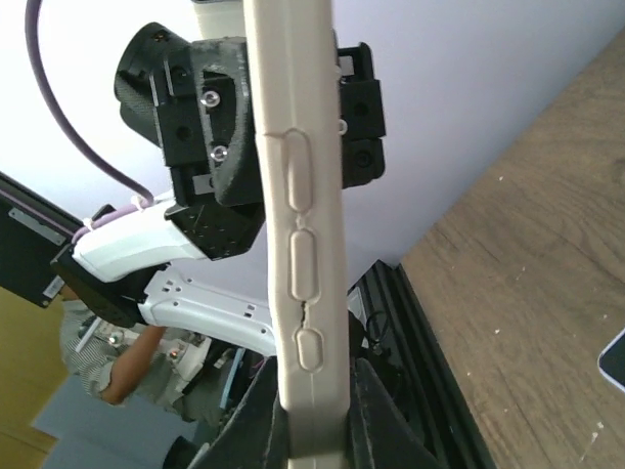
the spot at (226, 27) depth estimate:
0.18 m
depth at the spot at (180, 454):
2.80 m
more distant of the spot at (18, 294) / the spot at (182, 297):
the spot at (18, 294)
the spot at (174, 468) z distance from camera:
2.74 m
